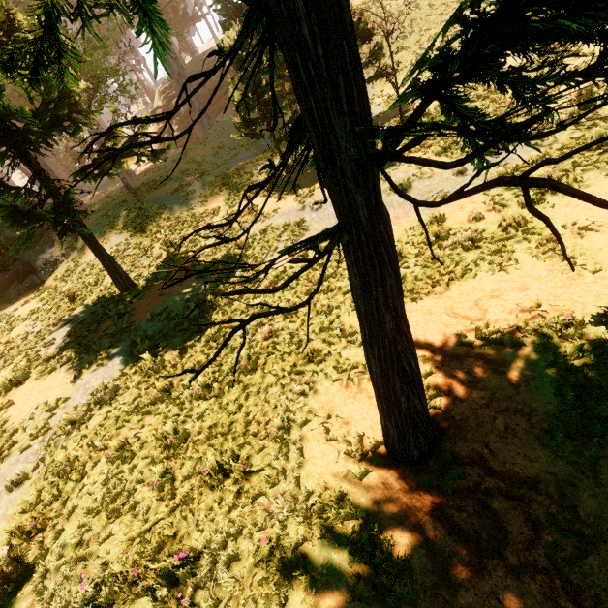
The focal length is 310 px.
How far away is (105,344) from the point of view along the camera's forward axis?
1038 centimetres

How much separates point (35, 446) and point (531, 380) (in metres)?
10.5

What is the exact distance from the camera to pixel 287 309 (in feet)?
7.32

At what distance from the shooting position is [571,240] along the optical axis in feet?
24.1

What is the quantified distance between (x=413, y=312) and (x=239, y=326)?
6473 millimetres

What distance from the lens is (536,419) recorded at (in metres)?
4.73

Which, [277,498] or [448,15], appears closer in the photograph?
[277,498]

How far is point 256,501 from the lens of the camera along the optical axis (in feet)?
15.9

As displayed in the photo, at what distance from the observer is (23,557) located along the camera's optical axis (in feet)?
16.7

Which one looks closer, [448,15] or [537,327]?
[537,327]

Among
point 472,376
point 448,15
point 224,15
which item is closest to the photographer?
point 472,376

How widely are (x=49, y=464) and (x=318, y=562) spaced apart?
6.28 meters

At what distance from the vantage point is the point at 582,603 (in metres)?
3.12

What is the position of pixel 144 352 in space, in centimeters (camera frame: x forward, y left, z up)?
(937, 483, -148)

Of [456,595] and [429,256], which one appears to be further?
[429,256]

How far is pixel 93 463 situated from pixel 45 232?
65.0 ft

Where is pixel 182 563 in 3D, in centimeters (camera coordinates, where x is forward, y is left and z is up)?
(439, 173, -369)

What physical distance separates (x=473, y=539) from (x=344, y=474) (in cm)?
181

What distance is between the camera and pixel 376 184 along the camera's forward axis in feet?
8.30

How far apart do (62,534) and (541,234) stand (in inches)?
468

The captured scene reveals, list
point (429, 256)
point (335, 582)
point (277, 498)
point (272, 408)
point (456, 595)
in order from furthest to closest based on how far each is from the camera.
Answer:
point (429, 256), point (272, 408), point (277, 498), point (335, 582), point (456, 595)

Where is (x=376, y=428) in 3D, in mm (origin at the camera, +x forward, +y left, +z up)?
(5466, -1269, -2192)

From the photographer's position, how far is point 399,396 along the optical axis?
382cm
